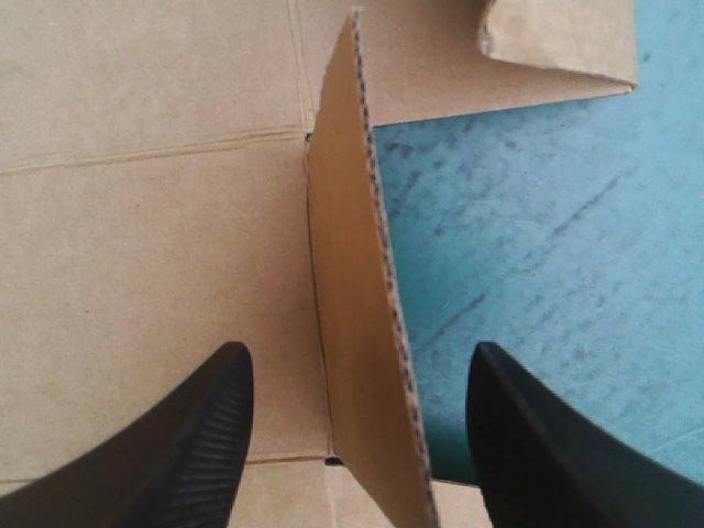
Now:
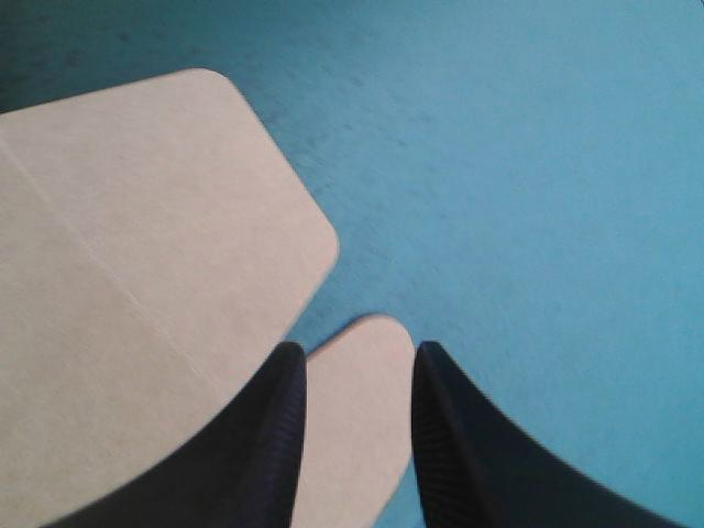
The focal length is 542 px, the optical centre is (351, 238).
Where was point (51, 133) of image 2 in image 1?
[198, 190]
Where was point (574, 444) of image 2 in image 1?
out of view
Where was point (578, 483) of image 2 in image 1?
on the gripper
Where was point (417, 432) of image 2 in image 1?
on the gripper
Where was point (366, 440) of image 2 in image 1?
out of view
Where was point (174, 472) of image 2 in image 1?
on the gripper
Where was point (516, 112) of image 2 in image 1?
out of view
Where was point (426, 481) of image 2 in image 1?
on the gripper
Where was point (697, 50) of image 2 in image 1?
out of view
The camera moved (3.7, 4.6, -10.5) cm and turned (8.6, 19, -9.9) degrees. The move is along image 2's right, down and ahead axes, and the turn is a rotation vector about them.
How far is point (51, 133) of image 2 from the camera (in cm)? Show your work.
In image 1: (198, 190)
Lens distortion: small
Without the rotation = (198, 190) rotated by (-8.6, -19, 9.9) degrees = (-17, 224)
Disparity in y = 224 - 133 = 91 px
Pixels from centre = 224 - 238 = -14 px
Depth = (focal length · move down - pixels from centre · move ahead) / disparity = (542 · 4.6 - (-14) · (-10.5)) / 91 = (2493.2 - 147) / 91 = 2346.2 / 91 = 25.8 cm
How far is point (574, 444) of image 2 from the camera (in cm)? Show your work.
In image 1: out of view, so can't triangulate
Depth ≈ 33.8 cm
